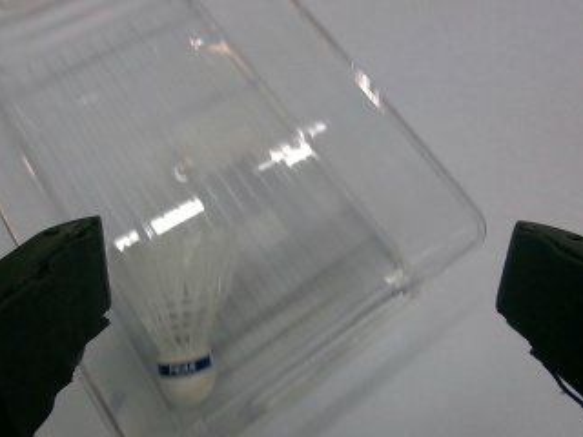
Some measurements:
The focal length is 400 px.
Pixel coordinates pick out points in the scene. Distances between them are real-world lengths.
* **straight-line distance the point at (458, 42) to the point at (2, 102):** 31.0 cm
* **nearest pick (the point at (458, 42), the point at (228, 306)):** the point at (228, 306)
* **sensor-to-point at (434, 330) distance:** 22.4 cm
